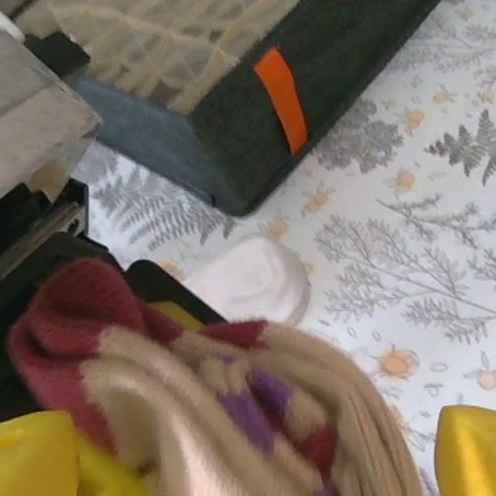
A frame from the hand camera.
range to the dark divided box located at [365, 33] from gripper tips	40.5 cm
